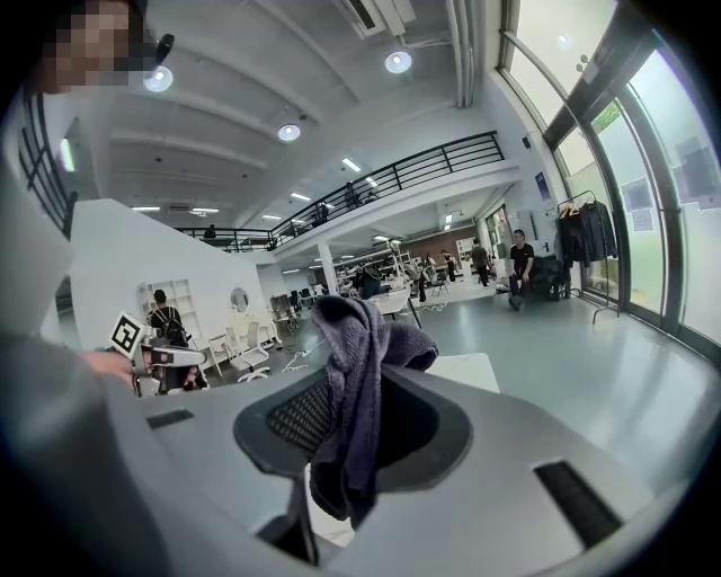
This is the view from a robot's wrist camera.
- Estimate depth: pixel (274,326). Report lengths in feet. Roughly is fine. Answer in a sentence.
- Pixel (274,326) sits about 13 feet away.
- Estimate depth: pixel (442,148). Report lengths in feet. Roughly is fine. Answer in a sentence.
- Pixel (442,148) sits about 10 feet away.
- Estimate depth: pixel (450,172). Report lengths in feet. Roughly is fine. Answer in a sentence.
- Pixel (450,172) sits about 11 feet away.
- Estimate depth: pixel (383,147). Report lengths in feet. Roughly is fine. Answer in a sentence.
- Pixel (383,147) sits about 13 feet away.
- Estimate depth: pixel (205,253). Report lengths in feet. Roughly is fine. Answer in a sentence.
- Pixel (205,253) sits about 10 feet away.
